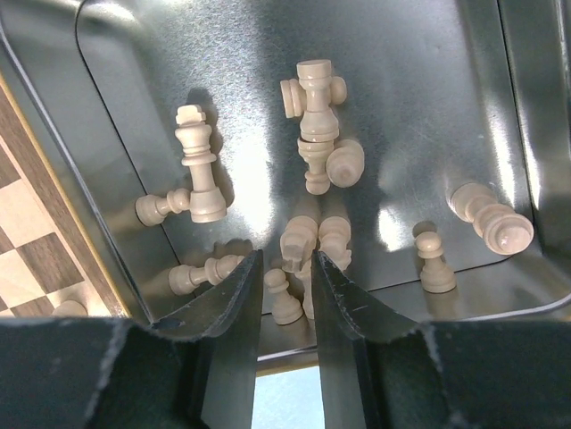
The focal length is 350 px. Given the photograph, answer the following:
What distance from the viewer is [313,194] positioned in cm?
16.5

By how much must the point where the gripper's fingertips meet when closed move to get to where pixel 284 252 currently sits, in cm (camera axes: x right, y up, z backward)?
(-0.1, 0.0, -1.0)

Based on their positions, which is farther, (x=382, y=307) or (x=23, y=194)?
(x=23, y=194)

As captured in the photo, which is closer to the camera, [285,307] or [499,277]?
[499,277]

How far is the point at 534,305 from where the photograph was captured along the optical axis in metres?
0.132

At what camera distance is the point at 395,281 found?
0.180 metres

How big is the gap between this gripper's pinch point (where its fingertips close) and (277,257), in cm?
3.9

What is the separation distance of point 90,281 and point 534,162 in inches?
8.76

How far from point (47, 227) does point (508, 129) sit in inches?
8.93

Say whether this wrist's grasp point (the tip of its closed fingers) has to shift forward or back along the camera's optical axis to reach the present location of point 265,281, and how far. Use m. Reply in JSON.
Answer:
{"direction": "forward", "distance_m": 0.034}

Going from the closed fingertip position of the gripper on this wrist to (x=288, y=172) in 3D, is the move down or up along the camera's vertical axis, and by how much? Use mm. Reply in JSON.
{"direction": "up", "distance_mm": 38}

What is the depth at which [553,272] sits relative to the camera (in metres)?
0.138

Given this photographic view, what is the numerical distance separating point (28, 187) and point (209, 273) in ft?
0.329

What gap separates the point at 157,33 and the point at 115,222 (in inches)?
3.49

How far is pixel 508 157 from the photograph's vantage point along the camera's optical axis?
15.2 cm

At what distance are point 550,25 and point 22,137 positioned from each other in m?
0.216

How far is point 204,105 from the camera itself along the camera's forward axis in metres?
0.168

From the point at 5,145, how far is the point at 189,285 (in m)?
0.112

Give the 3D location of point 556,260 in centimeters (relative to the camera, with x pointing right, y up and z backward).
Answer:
(10.8, -1.8, -13.9)

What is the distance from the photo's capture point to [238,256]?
0.597ft

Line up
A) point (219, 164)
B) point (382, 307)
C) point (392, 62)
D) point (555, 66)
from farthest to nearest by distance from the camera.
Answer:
1. point (219, 164)
2. point (392, 62)
3. point (555, 66)
4. point (382, 307)

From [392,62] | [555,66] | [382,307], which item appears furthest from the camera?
[392,62]

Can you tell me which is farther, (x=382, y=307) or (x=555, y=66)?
(x=555, y=66)

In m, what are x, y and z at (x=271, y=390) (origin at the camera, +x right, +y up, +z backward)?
(-0.011, -0.112, -0.225)

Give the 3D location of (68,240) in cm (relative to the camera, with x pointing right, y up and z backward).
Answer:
(-11.6, -1.3, -18.1)

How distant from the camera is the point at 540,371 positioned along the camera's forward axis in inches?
1.24

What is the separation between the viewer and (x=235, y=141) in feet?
0.561
